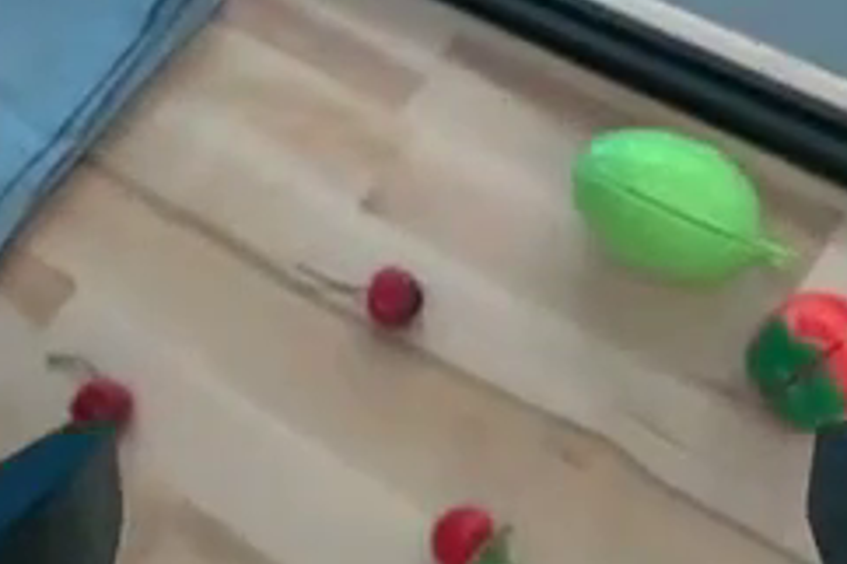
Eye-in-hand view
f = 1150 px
The real-world width of the green fruit is close to 48 mm.
In real life, the green fruit is about 79 mm long.
The green fruit has a depth from the camera of 394 mm.
